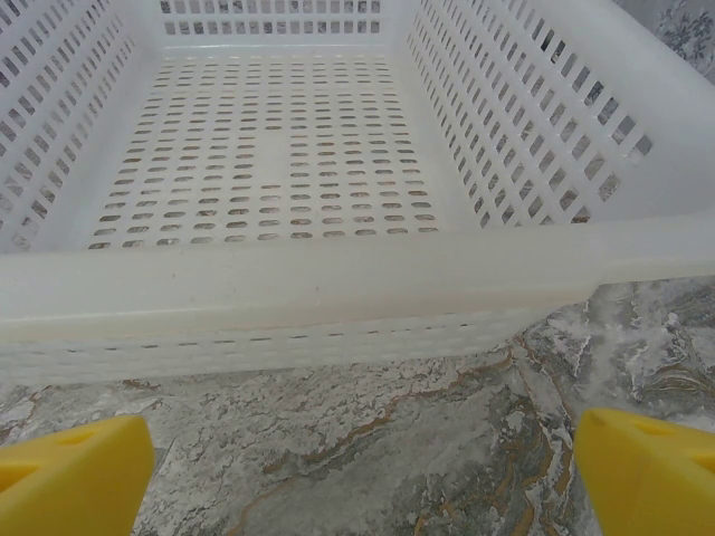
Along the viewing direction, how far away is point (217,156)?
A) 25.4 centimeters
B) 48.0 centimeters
A
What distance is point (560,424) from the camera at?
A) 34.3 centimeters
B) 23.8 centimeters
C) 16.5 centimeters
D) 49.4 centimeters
C
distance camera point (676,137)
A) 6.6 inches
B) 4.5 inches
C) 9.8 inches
B
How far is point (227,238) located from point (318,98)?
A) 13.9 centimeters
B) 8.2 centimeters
A
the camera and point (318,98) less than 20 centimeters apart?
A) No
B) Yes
A
